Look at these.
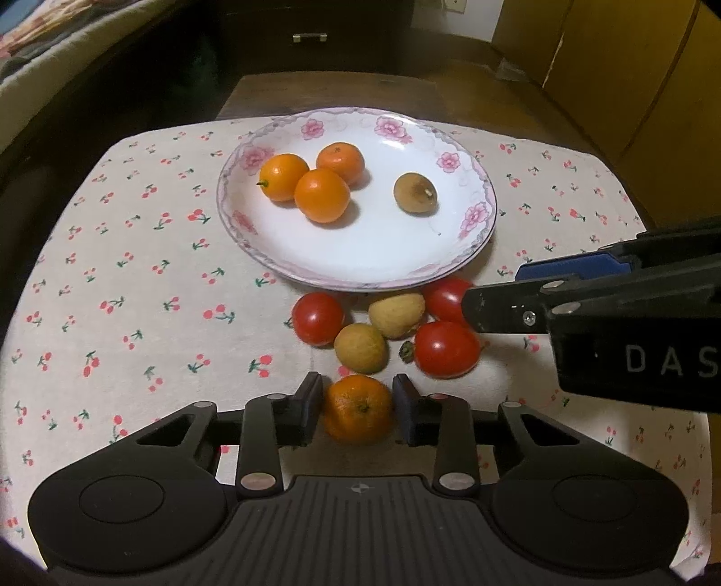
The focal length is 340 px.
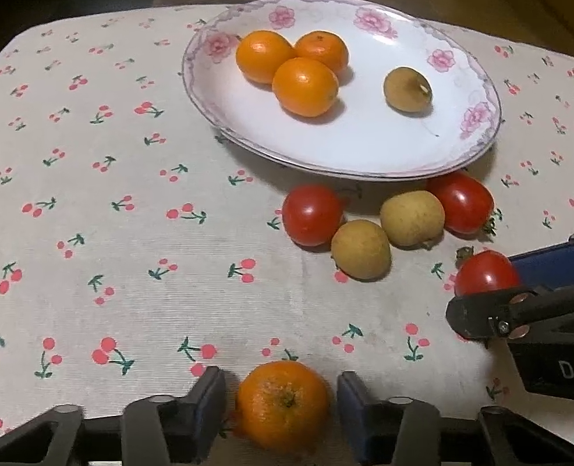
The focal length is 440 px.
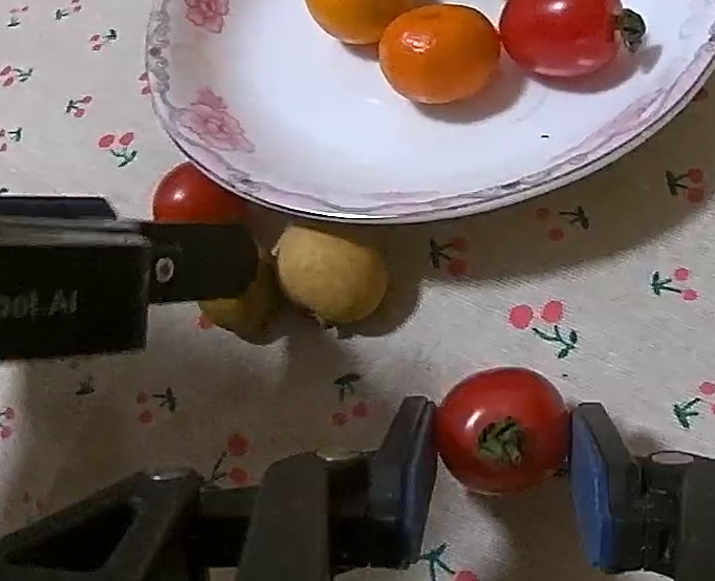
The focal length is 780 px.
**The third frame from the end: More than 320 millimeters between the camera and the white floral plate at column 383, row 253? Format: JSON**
{"value": false}

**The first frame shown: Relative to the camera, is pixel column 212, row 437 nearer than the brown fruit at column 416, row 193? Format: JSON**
{"value": true}

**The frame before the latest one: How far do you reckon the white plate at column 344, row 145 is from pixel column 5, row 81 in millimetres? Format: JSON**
{"value_mm": 256}

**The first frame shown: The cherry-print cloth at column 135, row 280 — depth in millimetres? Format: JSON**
{"value_mm": 192}

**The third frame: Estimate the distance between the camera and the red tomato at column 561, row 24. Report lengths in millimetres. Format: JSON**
{"value_mm": 199}

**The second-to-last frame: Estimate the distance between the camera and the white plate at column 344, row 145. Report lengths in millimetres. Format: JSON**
{"value_mm": 236}

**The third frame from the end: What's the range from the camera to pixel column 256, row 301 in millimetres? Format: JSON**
{"value_mm": 193}

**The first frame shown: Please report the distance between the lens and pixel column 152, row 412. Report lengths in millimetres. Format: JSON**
{"value_mm": 153}

